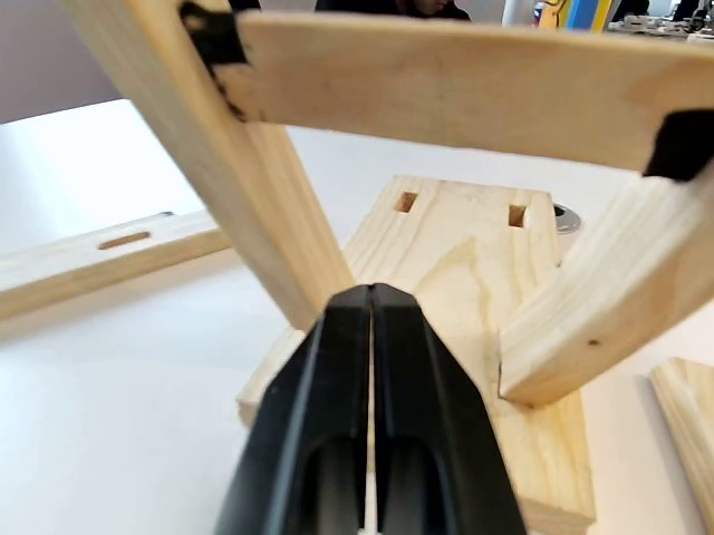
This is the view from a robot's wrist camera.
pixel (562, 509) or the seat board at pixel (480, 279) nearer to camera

pixel (562, 509)

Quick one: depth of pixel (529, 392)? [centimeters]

11.1 centimeters

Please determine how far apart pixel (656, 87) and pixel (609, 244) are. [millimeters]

40 millimeters

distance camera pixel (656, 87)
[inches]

2.2 inches

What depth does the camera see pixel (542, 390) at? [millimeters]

109 millimeters

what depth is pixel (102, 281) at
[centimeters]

22.6 centimeters

